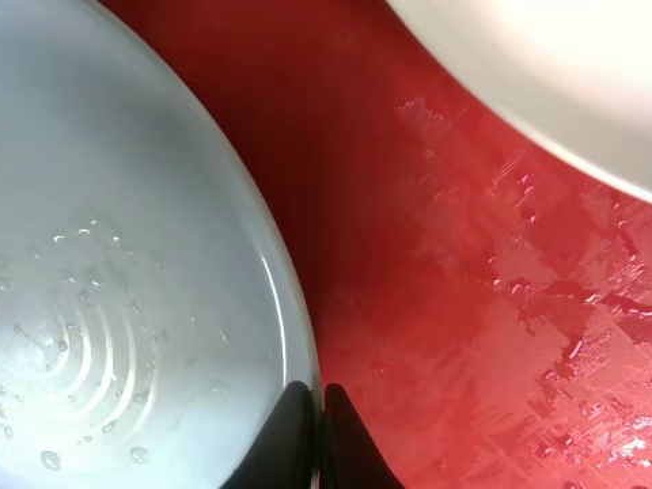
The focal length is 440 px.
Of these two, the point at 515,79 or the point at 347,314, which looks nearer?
the point at 515,79

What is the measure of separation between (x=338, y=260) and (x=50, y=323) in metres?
0.083

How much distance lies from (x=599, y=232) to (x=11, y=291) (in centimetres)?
14.6

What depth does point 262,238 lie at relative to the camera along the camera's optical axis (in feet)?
0.331

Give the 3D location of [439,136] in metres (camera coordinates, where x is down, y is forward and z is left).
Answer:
(-0.022, 0.089, -0.023)

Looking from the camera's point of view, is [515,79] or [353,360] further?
[353,360]

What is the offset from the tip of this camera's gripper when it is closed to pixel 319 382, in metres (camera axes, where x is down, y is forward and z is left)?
(-0.001, 0.013, -0.001)

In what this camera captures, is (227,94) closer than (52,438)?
Yes

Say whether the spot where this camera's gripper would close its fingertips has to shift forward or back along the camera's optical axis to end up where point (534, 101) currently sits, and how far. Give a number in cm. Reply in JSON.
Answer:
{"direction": "back", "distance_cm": 2.5}

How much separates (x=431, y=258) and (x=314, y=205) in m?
0.028

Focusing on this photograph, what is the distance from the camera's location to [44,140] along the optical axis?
0.106 meters

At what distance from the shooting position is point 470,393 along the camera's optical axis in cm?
10.2

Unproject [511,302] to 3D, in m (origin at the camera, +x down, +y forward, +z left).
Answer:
(0.012, 0.094, -0.039)

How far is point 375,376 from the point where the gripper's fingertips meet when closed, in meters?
0.019

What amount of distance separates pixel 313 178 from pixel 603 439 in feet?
0.281

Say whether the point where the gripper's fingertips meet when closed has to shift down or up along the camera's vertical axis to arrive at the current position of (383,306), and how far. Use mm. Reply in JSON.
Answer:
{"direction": "up", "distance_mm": 20}

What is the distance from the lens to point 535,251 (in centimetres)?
9.0

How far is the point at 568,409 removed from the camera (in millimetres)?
97

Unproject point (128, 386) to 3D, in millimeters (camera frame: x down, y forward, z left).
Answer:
(39, 119, 54)

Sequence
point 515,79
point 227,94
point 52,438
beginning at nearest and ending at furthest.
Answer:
point 515,79
point 227,94
point 52,438

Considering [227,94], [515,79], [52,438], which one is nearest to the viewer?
[515,79]

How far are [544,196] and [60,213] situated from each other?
0.113 meters

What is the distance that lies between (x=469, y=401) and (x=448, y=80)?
7.1 cm

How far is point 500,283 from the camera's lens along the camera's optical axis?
0.094 meters

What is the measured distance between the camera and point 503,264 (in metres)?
0.093

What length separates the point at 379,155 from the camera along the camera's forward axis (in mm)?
93

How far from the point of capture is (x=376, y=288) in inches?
3.96
